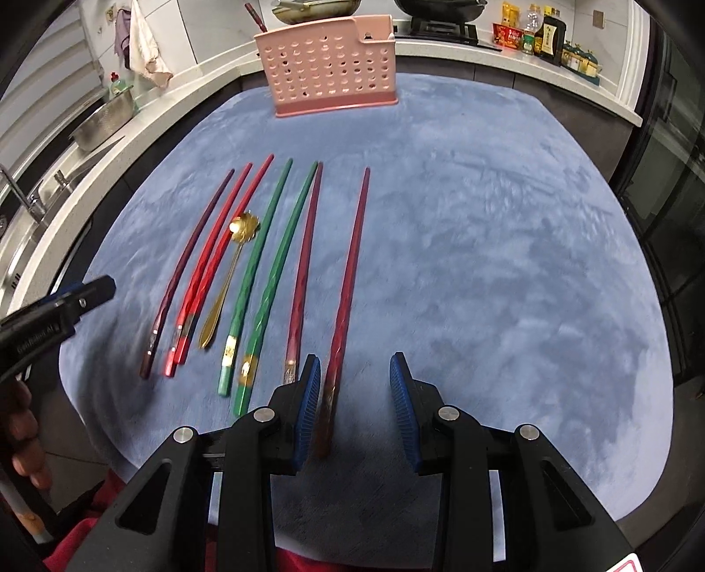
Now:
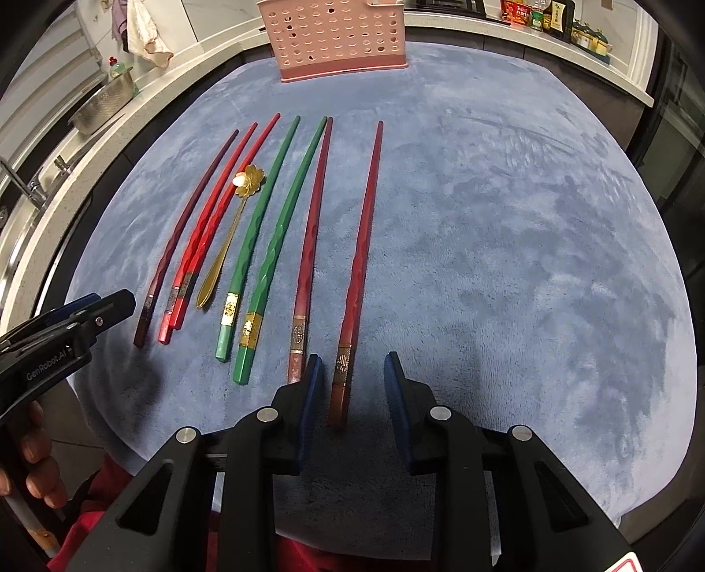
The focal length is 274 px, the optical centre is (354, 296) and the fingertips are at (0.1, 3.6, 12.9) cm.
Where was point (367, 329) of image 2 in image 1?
[348, 373]
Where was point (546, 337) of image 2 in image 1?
[510, 378]
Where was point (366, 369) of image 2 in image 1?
[347, 407]
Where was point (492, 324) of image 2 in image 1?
[459, 368]
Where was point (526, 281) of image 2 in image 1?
[493, 328]
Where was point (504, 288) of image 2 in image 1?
[472, 336]
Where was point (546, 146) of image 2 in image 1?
[526, 188]
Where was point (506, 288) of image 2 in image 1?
[473, 336]
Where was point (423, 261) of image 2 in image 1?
[400, 312]
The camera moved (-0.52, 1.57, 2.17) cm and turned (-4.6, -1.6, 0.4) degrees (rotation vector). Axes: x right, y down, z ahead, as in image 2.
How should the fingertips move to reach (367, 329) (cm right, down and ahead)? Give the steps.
Match in image 1: (348, 373)
Lens distortion: too large to triangulate
Estimated depth ≈ 13.7 cm
Right of the camera = (x - centre x) × depth / focal length = (367 - 354) × 13.7 / 274 = 0.7 cm
Down from the camera = (y - centre y) × depth / focal length = (329 - 296) × 13.7 / 274 = 1.6 cm
From the fingertips = (right, down, depth) - fingertips = (0.7, 1.6, 13.7) - (0.1, 3.6, 12.9) = (0.6, -2.0, 0.8) cm
Between the fingers? maybe
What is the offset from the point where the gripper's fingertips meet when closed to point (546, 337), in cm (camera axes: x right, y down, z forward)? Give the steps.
Match in image 1: (510, 378)
Lens distortion: too large to triangulate
Estimated depth ≈ 11.9 cm
Right of the camera ≈ 10.3 cm
Down from the camera ≈ 2.2 cm
From the fingertips = (right, down, depth) - fingertips = (10.3, 2.2, 11.9) - (0.1, 3.6, 12.9) = (10.2, -1.4, -1.0) cm
Between the fingers? no
